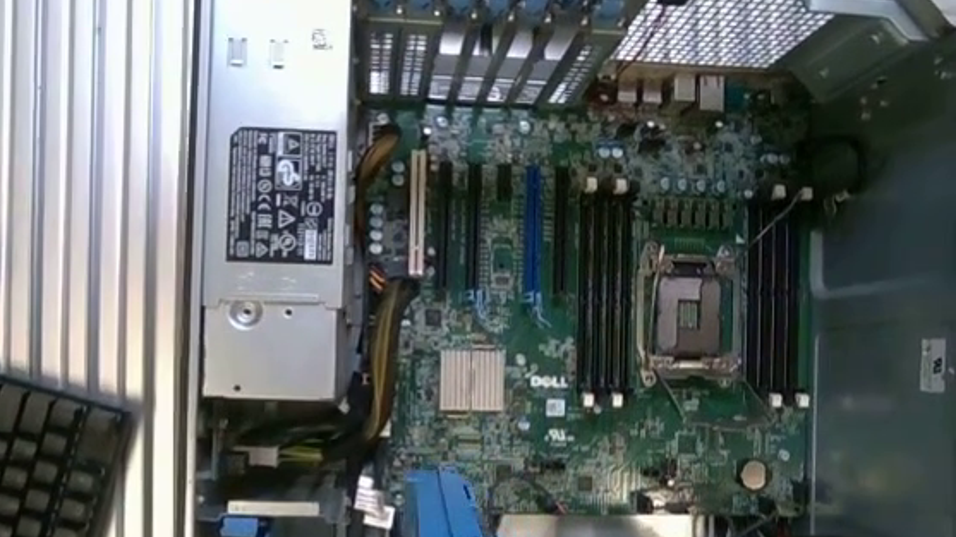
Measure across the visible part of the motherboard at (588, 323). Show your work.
Actual span ≈ 28.8 cm
Edges: (582, 111), (594, 513)
Apparent span = √((594 − 582)² + (513 − 111)²) = 402 px
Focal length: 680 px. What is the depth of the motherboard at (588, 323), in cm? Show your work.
Distance from the camera = focal length × actual span ÷ apparent span = 680 × 28.8 ÷ 402 = 48.7 cm
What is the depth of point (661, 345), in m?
0.481
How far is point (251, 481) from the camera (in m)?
0.364
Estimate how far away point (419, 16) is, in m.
0.365
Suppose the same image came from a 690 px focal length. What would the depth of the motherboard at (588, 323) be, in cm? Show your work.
Distance from the camera = focal length × actual span ÷ apparent span = 690 × 28.8 ÷ 402 = 49.4 cm
